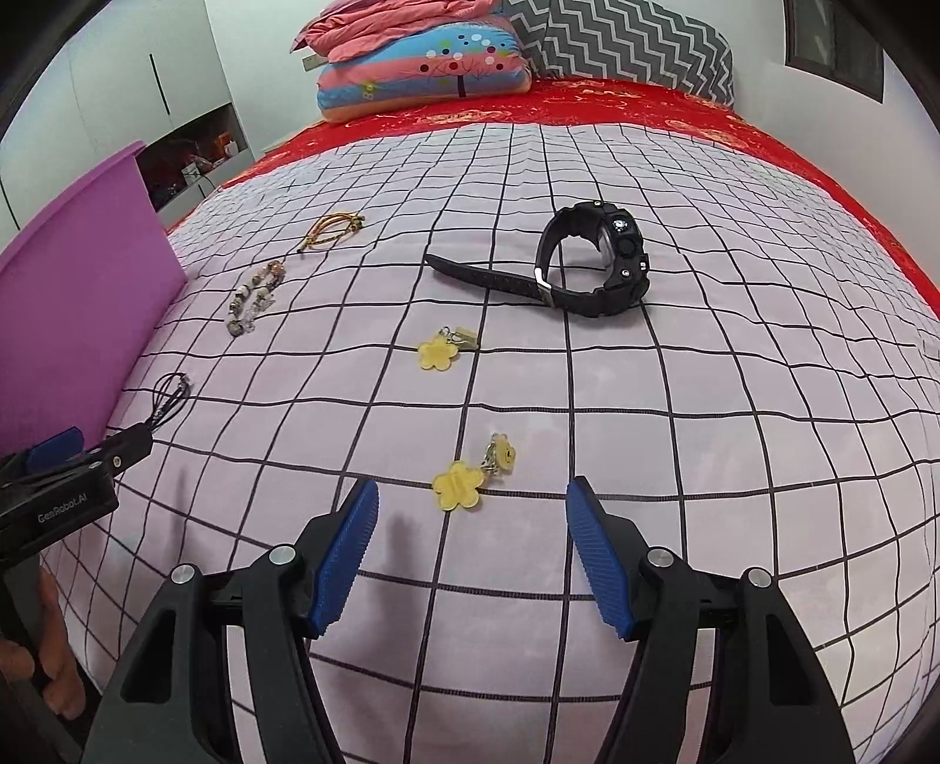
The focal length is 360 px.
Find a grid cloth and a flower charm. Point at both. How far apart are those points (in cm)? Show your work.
Grid cloth: at (755, 415), depth ≈ 13.6 cm
Flower charm: at (458, 483), depth ≈ 14.0 cm
Gap in the image plane ≈ 14.6 cm
Depth gap = 14.0 - 13.6 = 0.4 cm
Total distance = sqrt(gap in the image plane^2 + depth gap^2) = sqrt(14.6^2 + 0.4^2) = 14.6 cm
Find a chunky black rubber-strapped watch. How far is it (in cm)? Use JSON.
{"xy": [608, 226], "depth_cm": 16.7}
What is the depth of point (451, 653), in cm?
10.3
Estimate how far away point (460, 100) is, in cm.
76.6
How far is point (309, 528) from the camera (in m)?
0.087
